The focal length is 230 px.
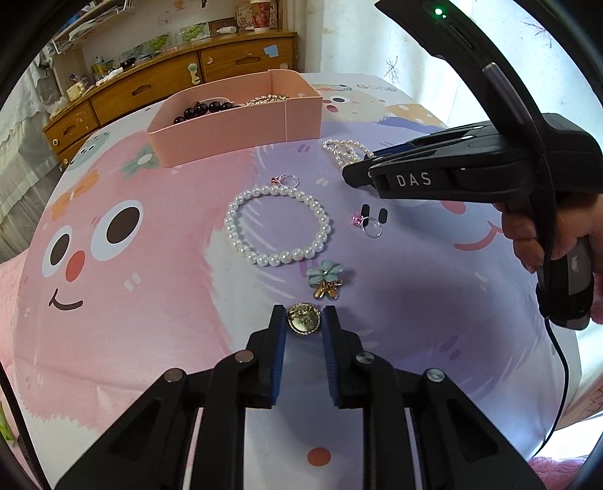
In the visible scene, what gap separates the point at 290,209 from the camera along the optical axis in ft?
0.56

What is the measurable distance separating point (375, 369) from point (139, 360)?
13.9 cm

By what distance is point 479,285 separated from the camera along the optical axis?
13.9 centimetres

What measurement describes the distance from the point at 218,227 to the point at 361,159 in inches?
5.73

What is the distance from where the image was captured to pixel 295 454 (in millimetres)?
90

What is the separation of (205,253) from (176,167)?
12.2cm

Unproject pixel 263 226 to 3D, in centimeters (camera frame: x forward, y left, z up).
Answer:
(16.2, 2.6, 2.1)

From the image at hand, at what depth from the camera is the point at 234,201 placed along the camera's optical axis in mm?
168

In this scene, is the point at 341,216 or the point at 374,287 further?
the point at 341,216

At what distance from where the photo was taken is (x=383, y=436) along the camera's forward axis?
0.137 feet

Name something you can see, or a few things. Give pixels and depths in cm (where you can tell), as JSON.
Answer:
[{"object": "round pearl bracelet", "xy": [277, 225]}, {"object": "round gold brooch", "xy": [303, 320], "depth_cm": 12.8}, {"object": "pink box", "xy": [241, 127], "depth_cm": 19.2}, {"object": "teal flower brooch", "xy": [325, 279], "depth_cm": 13.7}]

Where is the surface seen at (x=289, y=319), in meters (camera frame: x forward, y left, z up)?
(0.128, 0.006, -0.036)

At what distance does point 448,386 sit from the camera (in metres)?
0.05

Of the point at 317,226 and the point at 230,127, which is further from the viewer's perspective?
the point at 230,127

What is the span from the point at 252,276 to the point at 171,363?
0.08 meters

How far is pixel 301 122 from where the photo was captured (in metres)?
0.20

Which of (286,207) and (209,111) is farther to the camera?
(209,111)

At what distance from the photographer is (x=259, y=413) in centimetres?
10.2
